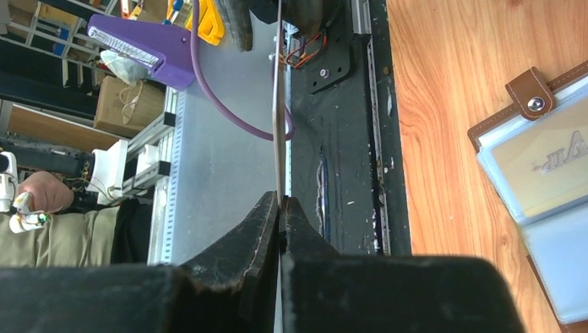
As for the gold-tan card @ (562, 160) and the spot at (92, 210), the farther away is the spot at (92, 210).
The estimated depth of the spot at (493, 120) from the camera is 0.266 meters.
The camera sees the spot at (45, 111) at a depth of 3.850 meters.
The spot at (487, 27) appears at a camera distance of 0.288 meters.
